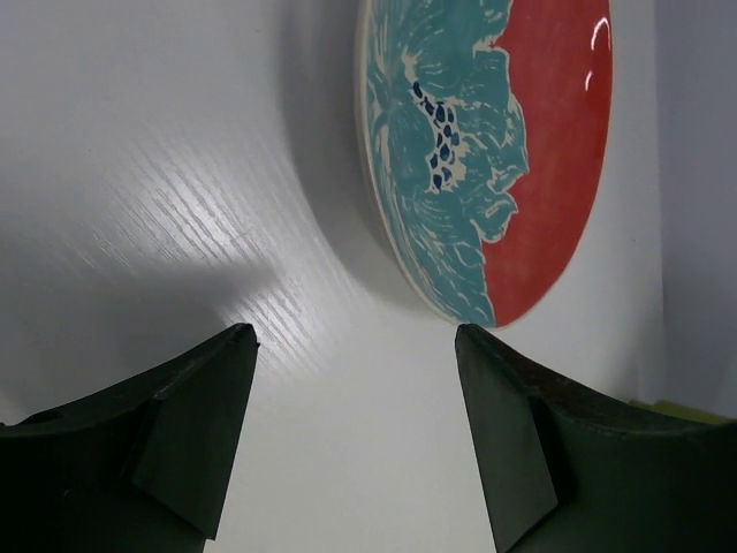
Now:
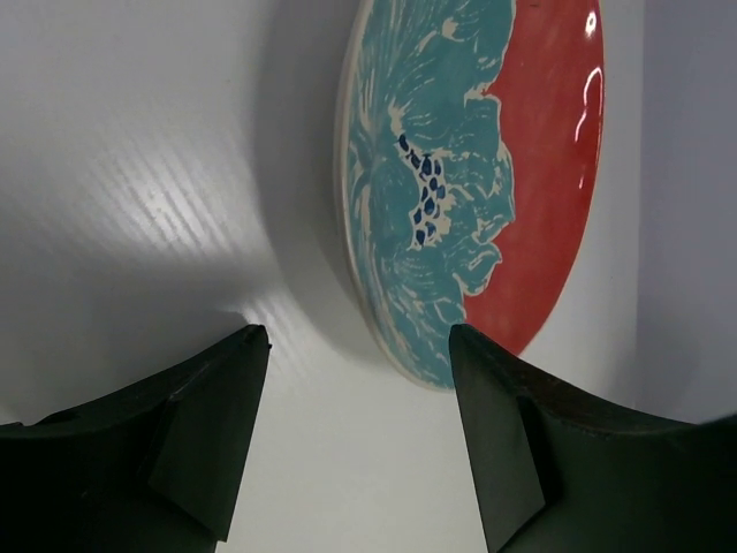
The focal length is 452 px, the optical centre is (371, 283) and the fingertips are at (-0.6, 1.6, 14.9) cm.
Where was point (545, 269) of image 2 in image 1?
[561, 220]
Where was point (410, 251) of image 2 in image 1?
[428, 194]
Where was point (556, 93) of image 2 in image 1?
[564, 46]
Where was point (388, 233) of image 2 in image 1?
[407, 174]
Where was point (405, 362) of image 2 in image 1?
[429, 294]
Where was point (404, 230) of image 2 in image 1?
[422, 173]
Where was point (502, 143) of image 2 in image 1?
[512, 95]
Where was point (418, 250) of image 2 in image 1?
[436, 193]
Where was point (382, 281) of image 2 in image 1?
[404, 217]
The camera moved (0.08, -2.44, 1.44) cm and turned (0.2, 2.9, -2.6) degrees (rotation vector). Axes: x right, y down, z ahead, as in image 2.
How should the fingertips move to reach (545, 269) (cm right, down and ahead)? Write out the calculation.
Same point in image 1: (561, 220)
Lens distortion: small
With the camera's turn undone = (561, 220) rotated by (-0.2, -2.9, 2.6) degrees = (537, 231)
Disparity in y = 231 − 269 = -38 px
Pixels from centre = 231 − 283 = -52 px
Depth = (focal length × move down − pixels from centre × move ahead) / disparity = (452 × (-2.44) − (-52) × 1.44) / (-38) = (-1102.88 − (-74.88)) / (-38) = -1028 / (-38) = 27.1 cm
Right of the camera = (x − centre x) × depth / focal length = (545 − 371) × 27.1 / 452 = 10.4 cm
Down from the camera = (y − centre y) × depth / focal length = (269 − 283) × 27.1 / 452 = -0.8 cm
Offset = (right, down, depth) − fingertips = (10.4, -0.8, 27.1) − (-0.6, 1.6, 14.9) = (11.0, -2.4, 12.2) cm
Would the fingertips close on that exact spot? no
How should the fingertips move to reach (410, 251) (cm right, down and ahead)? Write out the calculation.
Same point in image 1: (428, 194)
Lens distortion: small
With the camera's turn undone = (428, 194) rotated by (-0.2, -2.9, 2.6) degrees = (409, 198)
Disparity in y = 198 − 251 = -53 px
Pixels from centre = 198 − 283 = -85 px
Depth = (focal length × move down − pixels from centre × move ahead) / disparity = (452 × (-2.44) − (-85) × 1.44) / (-53) = (-1102.88 − (-122.4)) / (-53) = -980.48 / (-53) = 18.5 cm
Right of the camera = (x − centre x) × depth / focal length = (410 − 371) × 18.5 / 452 = 1.6 cm
Down from the camera = (y − centre y) × depth / focal length = (251 − 283) × 18.5 / 452 = -1.3 cm
Offset = (right, down, depth) − fingertips = (1.6, -1.3, 18.5) − (-0.6, 1.6, 14.9) = (2.2, -2.9, 3.6) cm
Would the fingertips close on that exact spot? no
